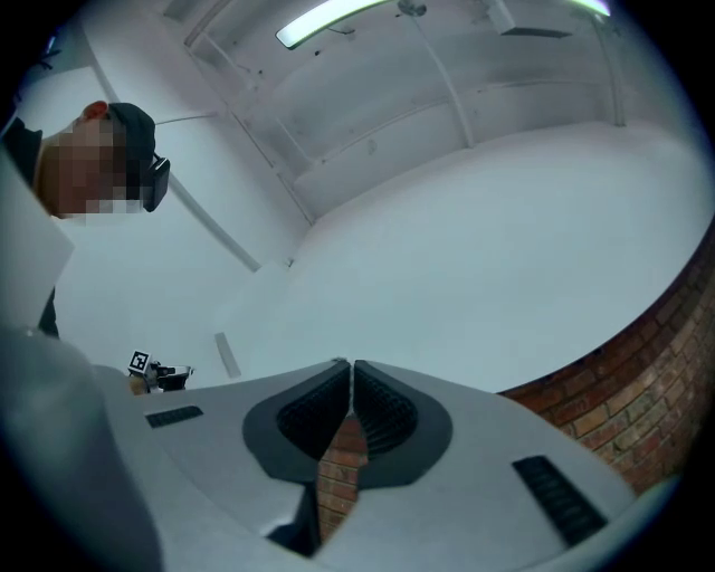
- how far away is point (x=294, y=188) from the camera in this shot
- 1.576 meters
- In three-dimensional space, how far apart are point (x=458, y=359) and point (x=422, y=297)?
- 0.214 meters
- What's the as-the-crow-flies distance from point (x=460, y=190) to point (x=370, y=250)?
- 0.606 meters
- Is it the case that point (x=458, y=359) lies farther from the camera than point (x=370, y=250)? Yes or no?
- No
